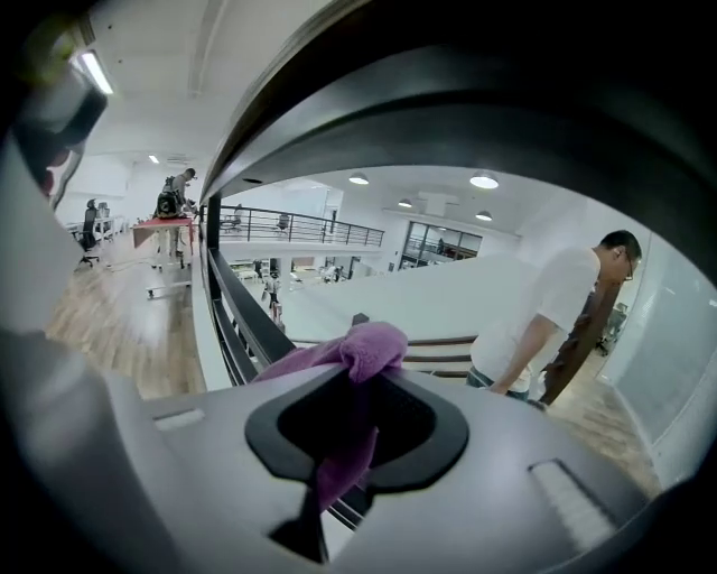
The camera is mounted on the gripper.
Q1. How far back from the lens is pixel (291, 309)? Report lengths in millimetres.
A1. 3272

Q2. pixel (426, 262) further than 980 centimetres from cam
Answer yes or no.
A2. No

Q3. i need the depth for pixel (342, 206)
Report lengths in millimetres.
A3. 6110

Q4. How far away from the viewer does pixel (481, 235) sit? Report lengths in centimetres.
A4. 581.4

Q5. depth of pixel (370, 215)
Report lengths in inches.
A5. 293.4

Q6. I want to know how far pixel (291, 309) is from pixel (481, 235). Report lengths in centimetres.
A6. 714.1

